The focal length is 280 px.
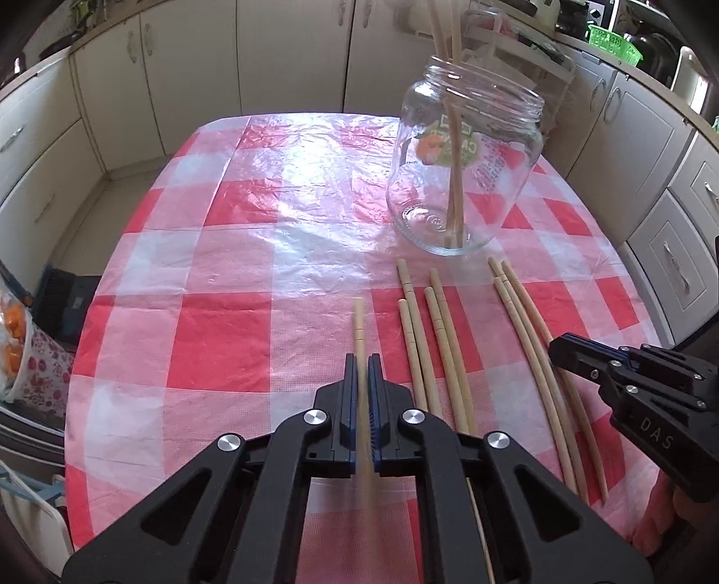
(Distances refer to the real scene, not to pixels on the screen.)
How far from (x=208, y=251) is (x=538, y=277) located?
0.777 feet

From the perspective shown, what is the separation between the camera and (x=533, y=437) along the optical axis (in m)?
0.114

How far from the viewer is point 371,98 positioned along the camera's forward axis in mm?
799

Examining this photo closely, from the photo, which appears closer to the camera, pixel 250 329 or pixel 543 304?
pixel 250 329

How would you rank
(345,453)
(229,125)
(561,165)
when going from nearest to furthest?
1. (345,453)
2. (229,125)
3. (561,165)

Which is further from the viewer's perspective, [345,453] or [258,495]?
[345,453]

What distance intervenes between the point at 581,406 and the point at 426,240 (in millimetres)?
156

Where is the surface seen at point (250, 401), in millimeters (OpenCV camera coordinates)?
(-49, 50, 114)

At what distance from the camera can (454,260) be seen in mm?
180

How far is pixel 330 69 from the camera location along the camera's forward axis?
69.5cm

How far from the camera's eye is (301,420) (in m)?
0.074

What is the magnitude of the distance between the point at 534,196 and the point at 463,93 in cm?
21.9

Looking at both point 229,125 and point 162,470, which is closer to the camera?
point 162,470

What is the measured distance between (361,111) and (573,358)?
1004 mm

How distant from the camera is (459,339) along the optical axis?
146 mm

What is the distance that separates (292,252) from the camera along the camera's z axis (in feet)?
0.547

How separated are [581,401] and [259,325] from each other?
20.6 cm

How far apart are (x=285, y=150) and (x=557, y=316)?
0.274 m

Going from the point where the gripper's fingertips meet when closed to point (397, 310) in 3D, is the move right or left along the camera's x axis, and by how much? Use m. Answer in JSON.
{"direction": "right", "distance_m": 0.023}

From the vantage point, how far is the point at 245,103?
758 mm

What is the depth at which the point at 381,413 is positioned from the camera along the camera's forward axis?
0.083m

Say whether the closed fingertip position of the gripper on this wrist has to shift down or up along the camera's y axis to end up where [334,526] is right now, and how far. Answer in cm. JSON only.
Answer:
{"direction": "down", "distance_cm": 6.5}

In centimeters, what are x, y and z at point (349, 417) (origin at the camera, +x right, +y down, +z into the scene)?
(-0.2, 3.8, 7.8)

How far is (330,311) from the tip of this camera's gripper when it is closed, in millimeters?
33

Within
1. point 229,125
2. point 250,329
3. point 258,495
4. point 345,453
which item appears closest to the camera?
point 258,495

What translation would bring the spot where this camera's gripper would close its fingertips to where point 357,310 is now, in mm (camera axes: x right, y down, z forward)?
(0, -25, 19)

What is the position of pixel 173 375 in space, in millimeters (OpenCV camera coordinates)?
(-94, 42, 113)
